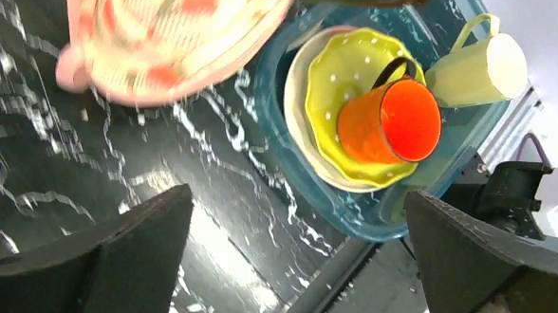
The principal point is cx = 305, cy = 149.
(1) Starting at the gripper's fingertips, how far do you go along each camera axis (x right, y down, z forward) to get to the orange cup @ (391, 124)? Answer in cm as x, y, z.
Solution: (10.0, -4.8, 27.2)
